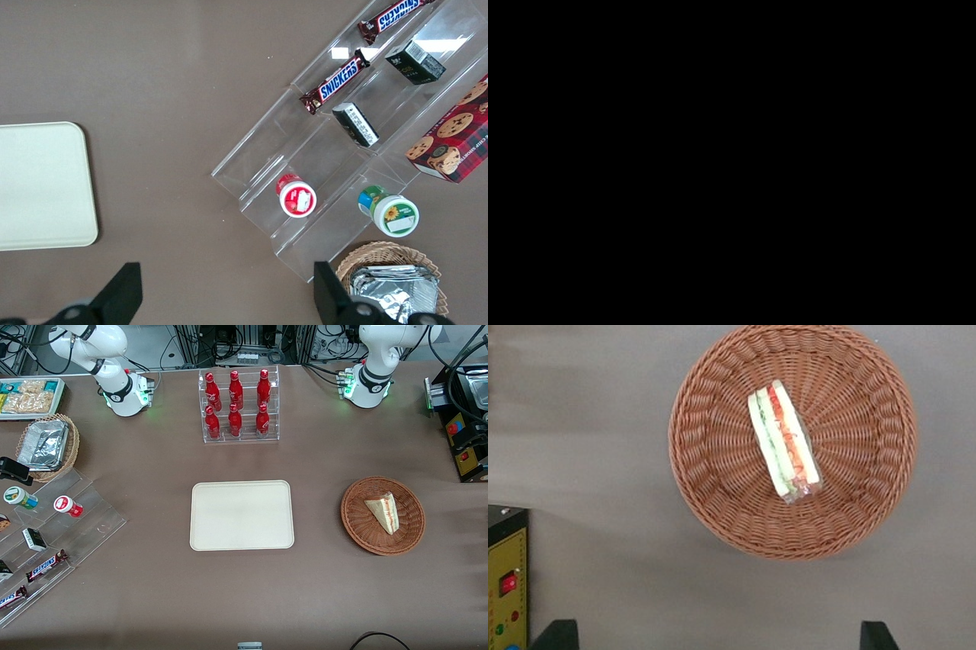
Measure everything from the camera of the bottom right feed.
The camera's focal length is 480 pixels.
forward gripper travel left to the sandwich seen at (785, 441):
37.2 centimeters.
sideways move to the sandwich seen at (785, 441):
Right 4.4 centimeters.
